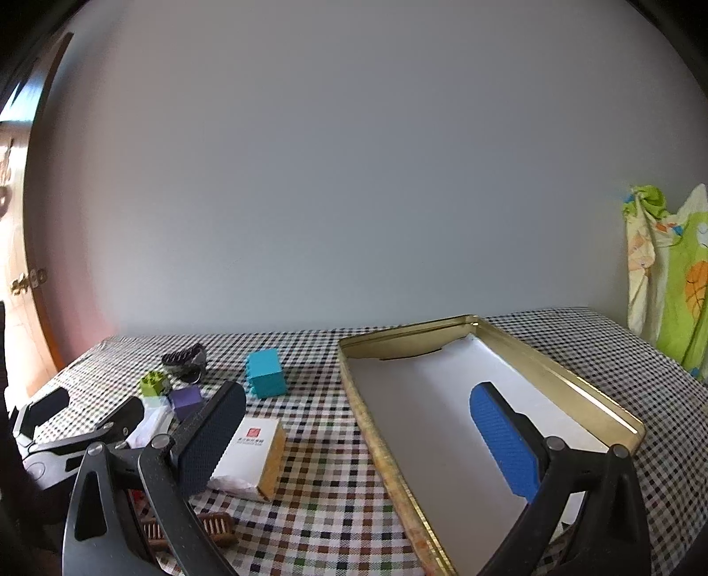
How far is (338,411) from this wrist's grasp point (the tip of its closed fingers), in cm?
15.8

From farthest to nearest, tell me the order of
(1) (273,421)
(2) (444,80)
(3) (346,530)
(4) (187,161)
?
(4) (187,161) > (2) (444,80) > (1) (273,421) > (3) (346,530)

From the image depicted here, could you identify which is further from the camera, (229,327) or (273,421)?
(229,327)

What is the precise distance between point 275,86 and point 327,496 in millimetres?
555

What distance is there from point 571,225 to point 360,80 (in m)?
0.479

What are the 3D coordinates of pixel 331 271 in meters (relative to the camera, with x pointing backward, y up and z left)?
(-0.451, 0.051, 0.041)

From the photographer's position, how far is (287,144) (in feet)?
1.257

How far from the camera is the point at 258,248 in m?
0.440

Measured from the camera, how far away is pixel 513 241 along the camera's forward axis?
426 mm

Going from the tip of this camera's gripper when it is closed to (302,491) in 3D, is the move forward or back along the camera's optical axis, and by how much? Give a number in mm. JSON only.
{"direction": "forward", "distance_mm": 43}

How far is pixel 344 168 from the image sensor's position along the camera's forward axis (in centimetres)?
39.7

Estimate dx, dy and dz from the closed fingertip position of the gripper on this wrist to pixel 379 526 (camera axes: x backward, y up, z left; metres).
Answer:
(-0.011, -0.116, -0.015)

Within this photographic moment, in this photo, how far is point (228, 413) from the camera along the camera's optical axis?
8.7cm

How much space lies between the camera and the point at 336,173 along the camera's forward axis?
40.0 cm

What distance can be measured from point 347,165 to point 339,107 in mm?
104

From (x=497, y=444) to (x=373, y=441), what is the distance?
122 mm

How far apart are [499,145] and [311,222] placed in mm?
357

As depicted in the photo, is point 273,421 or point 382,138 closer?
point 273,421

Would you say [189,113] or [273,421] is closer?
[273,421]

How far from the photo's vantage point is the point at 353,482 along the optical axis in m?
0.180

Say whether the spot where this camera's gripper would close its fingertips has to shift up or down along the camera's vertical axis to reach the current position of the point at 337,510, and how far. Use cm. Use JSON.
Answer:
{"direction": "down", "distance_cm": 11.3}

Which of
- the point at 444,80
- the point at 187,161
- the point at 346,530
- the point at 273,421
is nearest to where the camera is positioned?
the point at 346,530

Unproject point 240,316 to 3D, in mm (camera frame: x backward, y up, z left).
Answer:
(-476, -26, 216)

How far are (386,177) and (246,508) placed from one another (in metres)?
0.453

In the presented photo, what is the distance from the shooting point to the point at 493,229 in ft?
1.382

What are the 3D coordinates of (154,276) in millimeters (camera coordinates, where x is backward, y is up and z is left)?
(-457, 55, 423)

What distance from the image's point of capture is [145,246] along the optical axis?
1.437 feet
